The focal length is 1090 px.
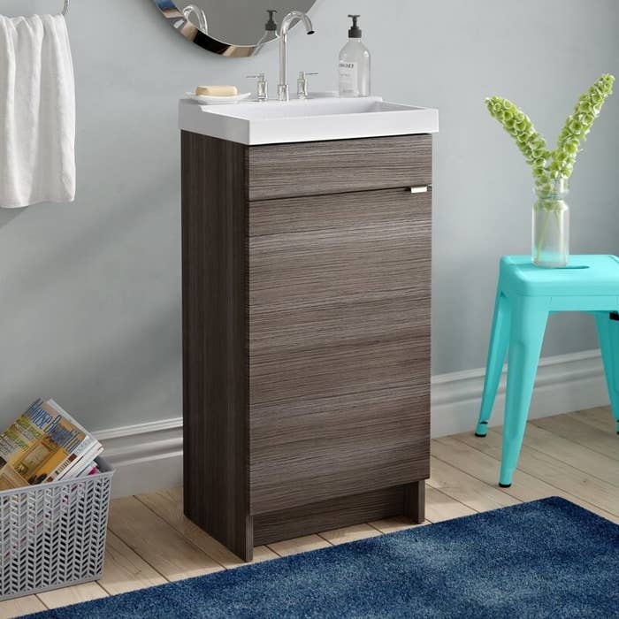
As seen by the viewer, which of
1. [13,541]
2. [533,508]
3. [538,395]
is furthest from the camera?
[538,395]

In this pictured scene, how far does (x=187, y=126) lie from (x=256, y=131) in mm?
281

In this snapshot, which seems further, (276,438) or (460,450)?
(460,450)

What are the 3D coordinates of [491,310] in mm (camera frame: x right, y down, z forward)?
(528, 4, 3166)

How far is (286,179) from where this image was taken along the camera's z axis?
2.17 metres

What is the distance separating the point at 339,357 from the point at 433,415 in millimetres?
836

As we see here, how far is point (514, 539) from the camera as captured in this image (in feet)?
8.00

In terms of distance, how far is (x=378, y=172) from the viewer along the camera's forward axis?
7.46 ft

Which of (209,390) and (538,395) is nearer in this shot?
(209,390)

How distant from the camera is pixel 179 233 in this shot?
105 inches

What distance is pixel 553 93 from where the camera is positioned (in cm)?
310

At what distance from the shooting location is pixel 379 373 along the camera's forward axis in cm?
239

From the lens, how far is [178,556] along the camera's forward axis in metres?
2.38

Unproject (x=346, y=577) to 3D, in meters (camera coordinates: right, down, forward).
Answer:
(0.08, 0.56, 2.27)

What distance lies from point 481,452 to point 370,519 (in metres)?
0.58

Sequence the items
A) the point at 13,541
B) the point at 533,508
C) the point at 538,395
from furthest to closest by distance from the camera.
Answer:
the point at 538,395 → the point at 533,508 → the point at 13,541

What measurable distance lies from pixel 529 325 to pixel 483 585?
0.67 metres

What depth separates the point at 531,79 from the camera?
10.0 feet

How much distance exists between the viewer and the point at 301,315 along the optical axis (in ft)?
7.41

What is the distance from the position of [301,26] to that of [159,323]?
807 millimetres

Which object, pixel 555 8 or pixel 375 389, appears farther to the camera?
pixel 555 8

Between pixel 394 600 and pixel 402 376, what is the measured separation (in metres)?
0.50

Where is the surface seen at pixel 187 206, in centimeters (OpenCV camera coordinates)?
(-27, -23, 239)
